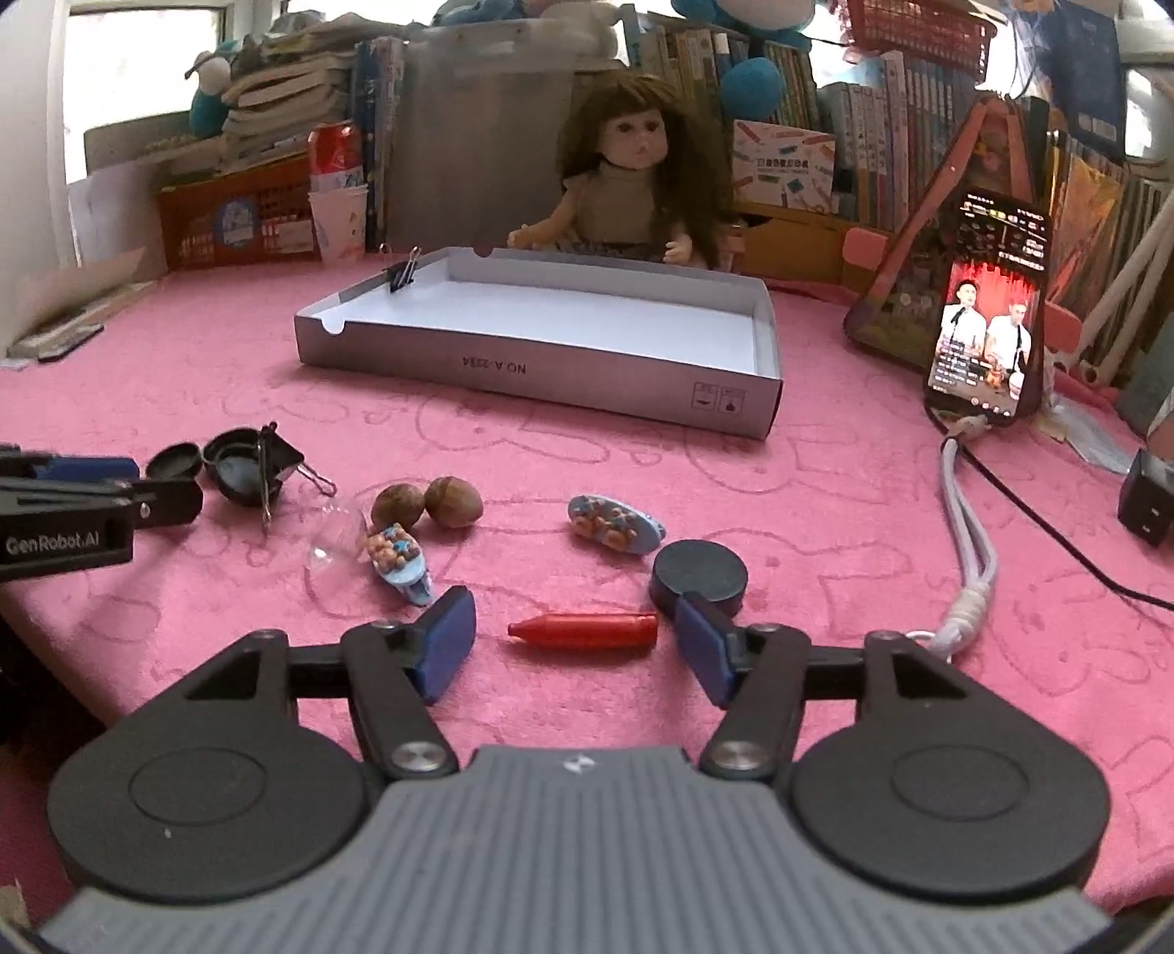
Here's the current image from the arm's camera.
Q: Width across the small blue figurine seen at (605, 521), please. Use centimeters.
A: 1.7 centimeters.
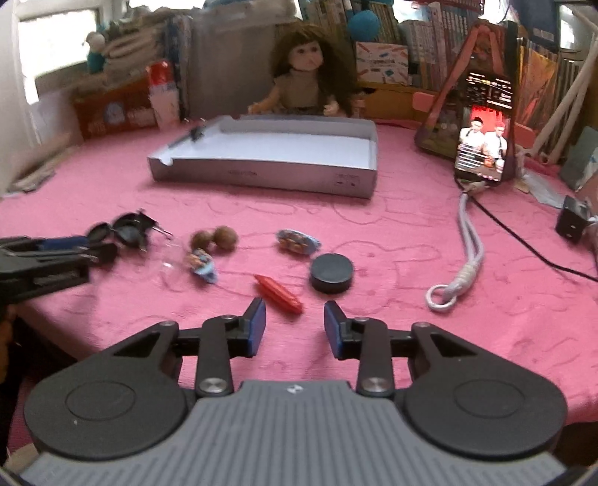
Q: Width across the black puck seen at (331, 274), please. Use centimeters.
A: 3.1 centimeters.
